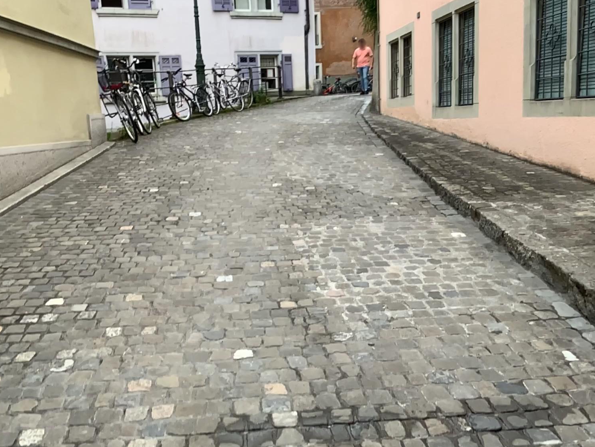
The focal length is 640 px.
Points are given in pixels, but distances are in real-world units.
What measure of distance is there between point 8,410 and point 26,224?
8.71 ft

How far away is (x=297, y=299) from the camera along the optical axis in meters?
3.39

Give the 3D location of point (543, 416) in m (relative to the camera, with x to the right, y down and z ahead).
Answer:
(0.89, 0.70, 2.36)

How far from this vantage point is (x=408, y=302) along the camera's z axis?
131 inches

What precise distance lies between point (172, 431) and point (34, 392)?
25.9 inches

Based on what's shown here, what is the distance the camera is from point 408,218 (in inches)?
192

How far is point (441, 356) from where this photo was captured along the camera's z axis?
278 cm

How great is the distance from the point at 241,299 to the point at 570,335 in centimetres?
160

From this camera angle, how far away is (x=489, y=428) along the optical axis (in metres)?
2.29

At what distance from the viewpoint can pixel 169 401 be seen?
246 centimetres

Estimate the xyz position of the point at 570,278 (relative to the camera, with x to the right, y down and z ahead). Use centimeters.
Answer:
(139, 28, 334)

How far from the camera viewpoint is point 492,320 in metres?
3.11

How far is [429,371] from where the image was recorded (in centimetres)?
266

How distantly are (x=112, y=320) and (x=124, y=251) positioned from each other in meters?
1.07

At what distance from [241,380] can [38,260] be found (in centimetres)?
206

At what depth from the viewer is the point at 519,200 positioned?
493 cm

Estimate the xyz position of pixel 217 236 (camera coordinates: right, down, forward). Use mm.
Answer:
(-566, 93, 4462)

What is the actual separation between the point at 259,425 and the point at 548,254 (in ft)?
6.76
